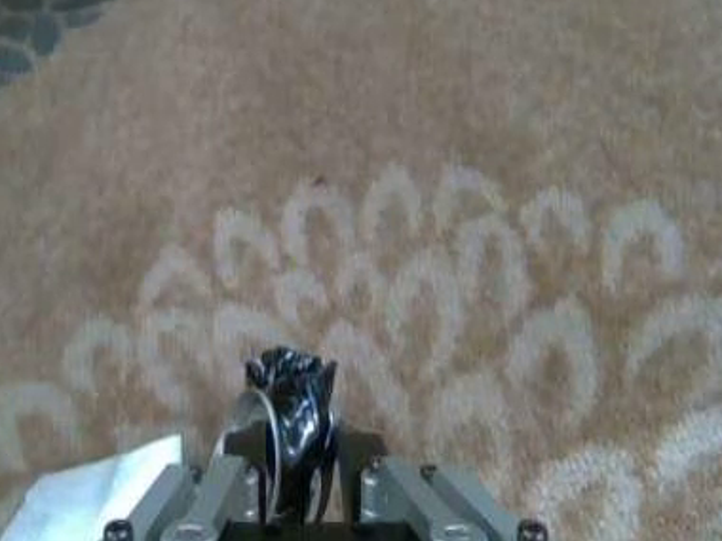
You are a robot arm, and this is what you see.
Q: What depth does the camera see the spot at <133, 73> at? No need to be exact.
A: Looks like 17 in.
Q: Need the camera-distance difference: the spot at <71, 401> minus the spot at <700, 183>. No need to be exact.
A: Around -2 in, I think.
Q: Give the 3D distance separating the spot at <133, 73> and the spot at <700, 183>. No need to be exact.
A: It's about 14 in.
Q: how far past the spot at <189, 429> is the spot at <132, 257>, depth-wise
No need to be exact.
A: 2 in behind.
